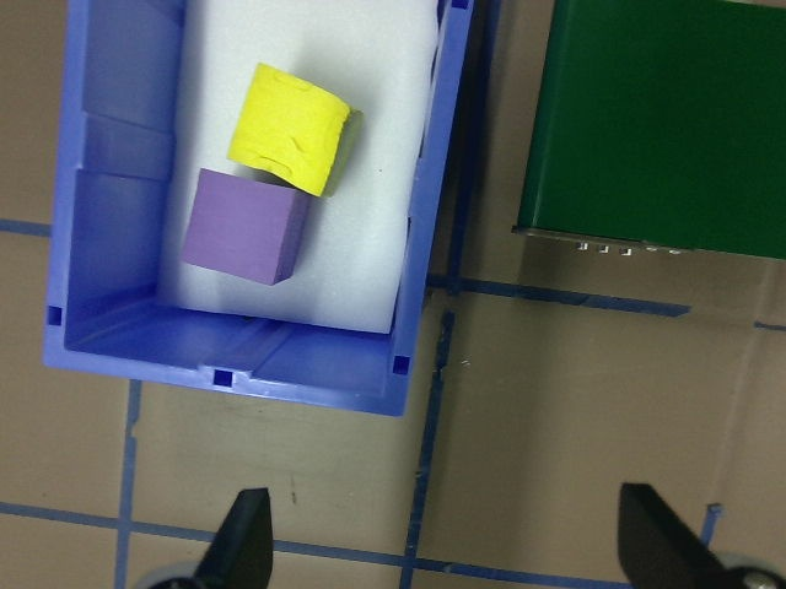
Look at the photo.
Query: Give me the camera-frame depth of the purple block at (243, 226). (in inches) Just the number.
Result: 13.7
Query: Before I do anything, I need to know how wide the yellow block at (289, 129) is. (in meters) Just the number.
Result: 0.061
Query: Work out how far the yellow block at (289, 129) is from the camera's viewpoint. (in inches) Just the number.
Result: 13.1
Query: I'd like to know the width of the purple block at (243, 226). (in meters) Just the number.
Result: 0.073
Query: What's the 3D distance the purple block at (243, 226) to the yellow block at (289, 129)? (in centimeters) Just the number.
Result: 6.5
